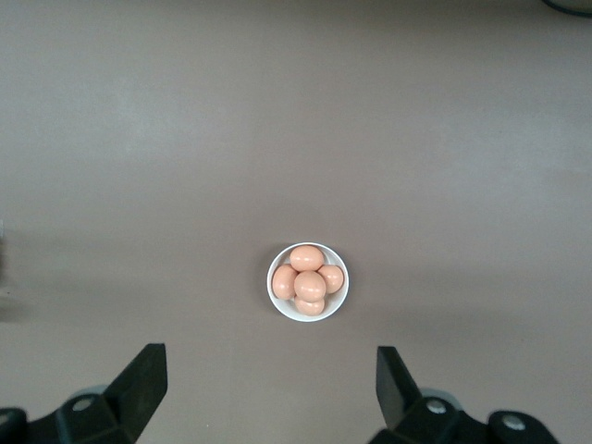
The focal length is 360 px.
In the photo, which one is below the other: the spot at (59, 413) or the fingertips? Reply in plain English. In the photo, the spot at (59, 413) is below the fingertips.
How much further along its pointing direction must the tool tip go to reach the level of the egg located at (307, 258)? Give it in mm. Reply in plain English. To be level with the egg located at (307, 258), the gripper must still advance 356 mm.
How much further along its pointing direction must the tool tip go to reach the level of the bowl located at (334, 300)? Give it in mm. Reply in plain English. To be level with the bowl located at (334, 300), the gripper must still advance 364 mm.
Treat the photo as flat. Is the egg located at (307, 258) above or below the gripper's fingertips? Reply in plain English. In the photo, the egg located at (307, 258) is above the gripper's fingertips.
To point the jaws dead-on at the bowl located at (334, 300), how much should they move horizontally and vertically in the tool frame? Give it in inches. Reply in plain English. In the tool frame, pointing the fingers straight at the bowl located at (334, 300) calls for a shift of 2.7 in to the right and 3.9 in down.
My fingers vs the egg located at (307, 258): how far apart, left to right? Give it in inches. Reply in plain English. The left/right gap between the gripper fingers and the egg located at (307, 258) measures 1.1 in to the right.
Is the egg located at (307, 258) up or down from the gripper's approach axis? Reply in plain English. In the gripper's own frame, pointing straight at the egg located at (307, 258) requires the gripper to move down.
